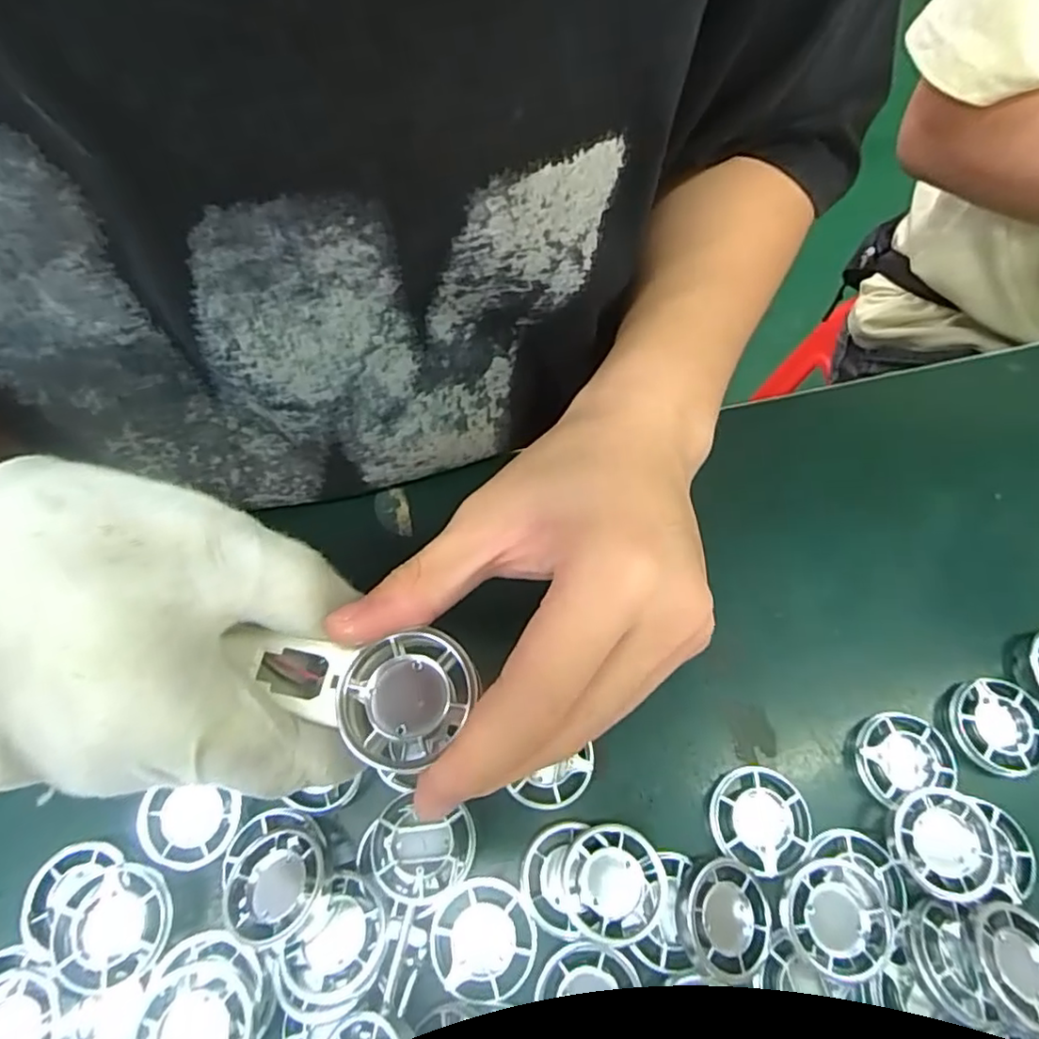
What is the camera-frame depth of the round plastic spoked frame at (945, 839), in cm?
24.8
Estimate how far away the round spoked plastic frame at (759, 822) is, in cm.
25.6
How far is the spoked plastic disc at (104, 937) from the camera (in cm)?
22.6
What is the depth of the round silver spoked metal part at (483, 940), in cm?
23.3
